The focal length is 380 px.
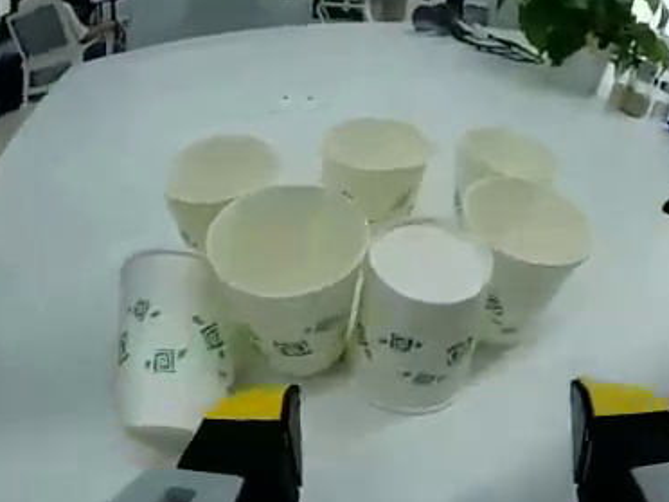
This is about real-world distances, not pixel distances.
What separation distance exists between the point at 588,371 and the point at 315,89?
50.6cm

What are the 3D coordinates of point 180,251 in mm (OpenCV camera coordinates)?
(-78, 1, 182)

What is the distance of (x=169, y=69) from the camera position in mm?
647

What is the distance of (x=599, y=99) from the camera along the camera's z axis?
613 millimetres

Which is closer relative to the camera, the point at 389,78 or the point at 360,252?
the point at 360,252

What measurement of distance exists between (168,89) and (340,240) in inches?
21.26

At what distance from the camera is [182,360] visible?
152mm

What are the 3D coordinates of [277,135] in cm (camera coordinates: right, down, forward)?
(-6.8, -12.7, 41.9)

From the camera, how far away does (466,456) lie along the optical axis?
16.6 cm

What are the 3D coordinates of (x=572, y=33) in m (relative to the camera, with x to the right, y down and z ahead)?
(0.439, -0.423, 0.543)

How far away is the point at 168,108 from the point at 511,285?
1.670 ft

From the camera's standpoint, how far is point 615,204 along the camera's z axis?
32.6 cm

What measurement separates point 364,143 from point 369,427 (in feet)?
0.570

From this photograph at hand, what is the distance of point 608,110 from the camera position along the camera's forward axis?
1.839ft

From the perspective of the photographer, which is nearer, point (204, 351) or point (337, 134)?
point (204, 351)

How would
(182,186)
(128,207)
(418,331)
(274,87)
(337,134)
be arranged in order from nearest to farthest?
(418,331) → (182,186) → (337,134) → (128,207) → (274,87)

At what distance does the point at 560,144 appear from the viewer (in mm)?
428

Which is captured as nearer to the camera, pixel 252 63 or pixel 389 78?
pixel 389 78

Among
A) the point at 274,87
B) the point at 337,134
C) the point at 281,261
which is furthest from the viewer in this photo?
the point at 274,87

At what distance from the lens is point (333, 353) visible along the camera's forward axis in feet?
0.654

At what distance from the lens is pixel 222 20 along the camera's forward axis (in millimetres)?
867

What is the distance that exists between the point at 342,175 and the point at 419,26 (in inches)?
36.61

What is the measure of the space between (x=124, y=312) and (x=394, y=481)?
15.0 cm
